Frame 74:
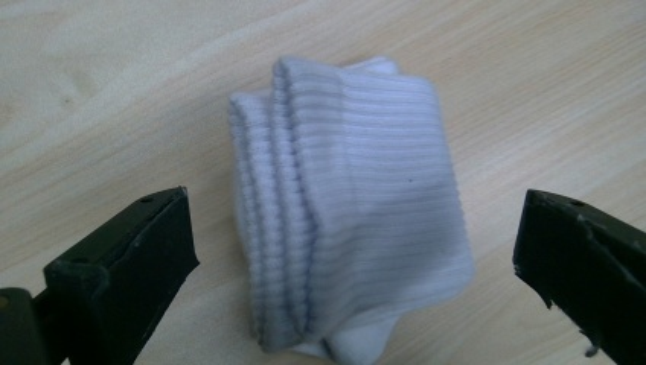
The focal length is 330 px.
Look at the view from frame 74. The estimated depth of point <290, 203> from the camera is 97mm.
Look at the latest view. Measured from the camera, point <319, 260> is 97mm away.
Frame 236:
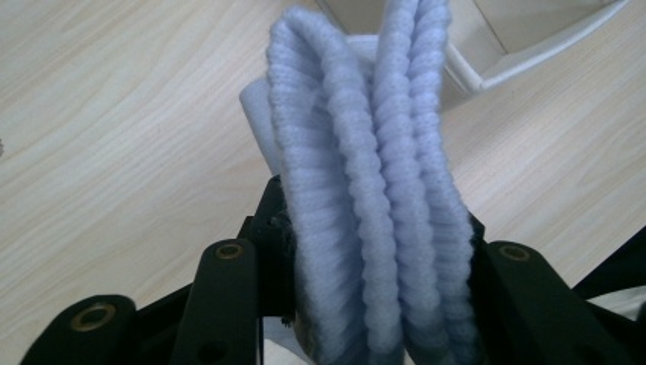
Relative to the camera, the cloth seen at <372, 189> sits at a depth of 71mm.
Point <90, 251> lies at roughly 254mm from the camera.
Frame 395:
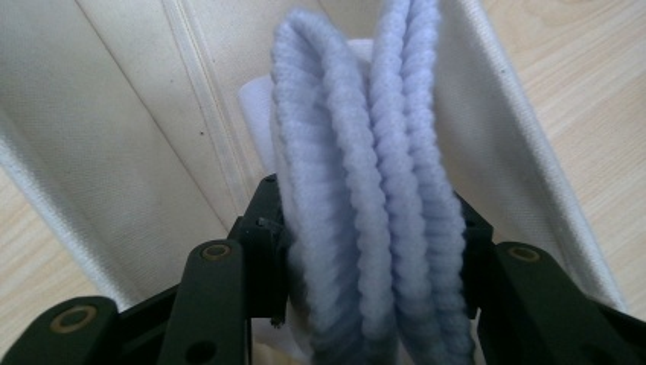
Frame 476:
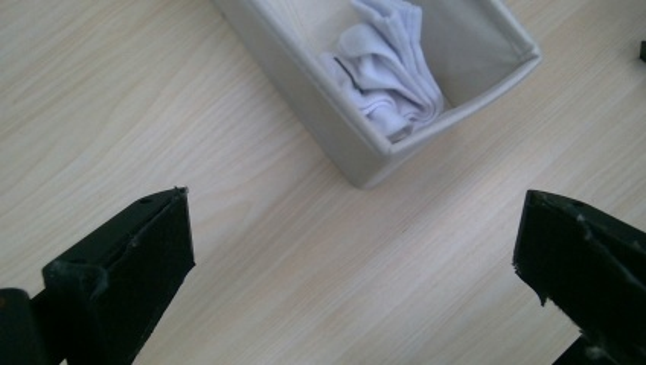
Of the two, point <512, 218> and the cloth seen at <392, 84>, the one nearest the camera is the cloth seen at <392, 84>.
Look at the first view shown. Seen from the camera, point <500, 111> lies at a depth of 140mm.
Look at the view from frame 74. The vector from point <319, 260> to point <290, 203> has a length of 19mm.
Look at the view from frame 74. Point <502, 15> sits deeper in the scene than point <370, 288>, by 33mm.
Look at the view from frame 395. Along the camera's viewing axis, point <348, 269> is 73mm out.
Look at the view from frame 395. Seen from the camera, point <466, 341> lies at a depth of 71mm.
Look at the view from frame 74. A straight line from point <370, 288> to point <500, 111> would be 95mm long.
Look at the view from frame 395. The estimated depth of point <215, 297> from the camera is 60mm.
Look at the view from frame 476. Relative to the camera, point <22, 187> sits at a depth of 252mm.
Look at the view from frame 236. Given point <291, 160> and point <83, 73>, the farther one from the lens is point <83, 73>.
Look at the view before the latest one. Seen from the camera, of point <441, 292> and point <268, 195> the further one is point <268, 195>.
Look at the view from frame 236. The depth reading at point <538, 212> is 280mm.
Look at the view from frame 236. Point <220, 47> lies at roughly 260mm from the camera.
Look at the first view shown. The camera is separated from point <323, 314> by 101mm.
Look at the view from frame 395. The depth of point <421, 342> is 71mm.
